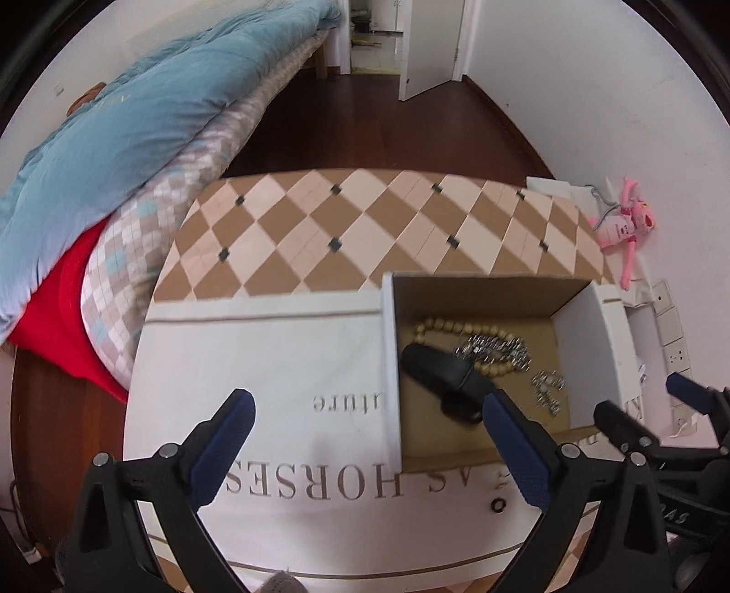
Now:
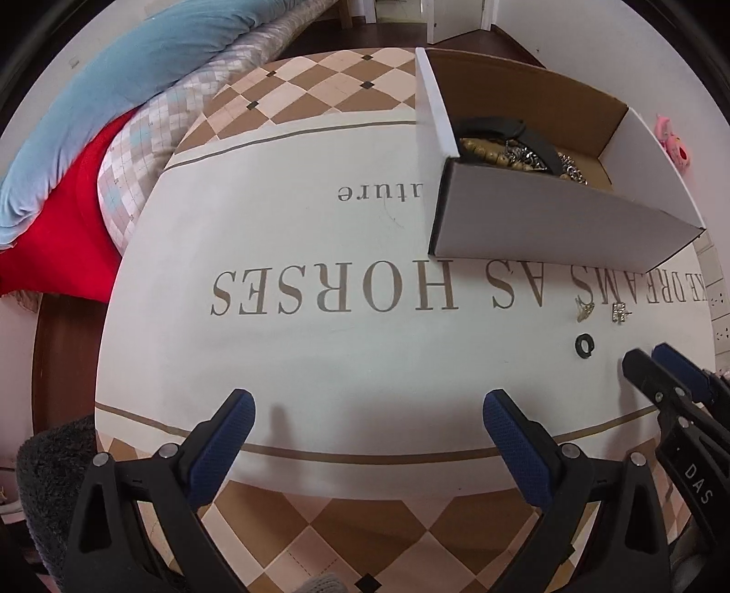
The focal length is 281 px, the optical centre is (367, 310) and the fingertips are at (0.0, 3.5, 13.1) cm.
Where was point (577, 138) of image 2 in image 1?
[530, 305]
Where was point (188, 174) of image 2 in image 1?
[171, 338]
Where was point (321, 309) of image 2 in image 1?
[310, 497]
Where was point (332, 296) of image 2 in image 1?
[317, 488]
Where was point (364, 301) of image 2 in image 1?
[339, 492]
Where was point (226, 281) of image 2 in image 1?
[235, 468]
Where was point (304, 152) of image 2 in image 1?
[279, 344]
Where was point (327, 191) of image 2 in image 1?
[304, 399]
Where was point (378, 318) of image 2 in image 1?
[349, 504]
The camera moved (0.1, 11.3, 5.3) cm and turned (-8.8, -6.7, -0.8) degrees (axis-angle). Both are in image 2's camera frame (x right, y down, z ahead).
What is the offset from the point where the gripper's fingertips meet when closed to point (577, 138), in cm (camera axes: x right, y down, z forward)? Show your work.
In image 1: (530, 305)
Lens distortion: too large to triangulate
Depth: about 15.0 cm
Right of the camera: about 17.5 cm
Down from the camera: about -14.3 cm
From the fingertips = (right, down, depth) - fingertips = (17.5, -14.3, 15.0) - (0.0, 3.5, 13.1) = (17.5, -17.8, 1.9) cm
Would the fingertips close on that exact spot? no
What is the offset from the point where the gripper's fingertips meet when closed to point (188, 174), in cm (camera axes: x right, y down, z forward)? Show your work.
In image 1: (171, 338)
Lens distortion: too large to triangulate
Depth: about 19.5 cm
Right of the camera: about -16.3 cm
Down from the camera: about -12.4 cm
From the fingertips = (right, down, depth) - fingertips = (-16.3, -12.4, 19.5) - (0.0, 3.5, 13.1) = (-16.3, -15.9, 6.4) cm
Would the fingertips close on that exact spot? no
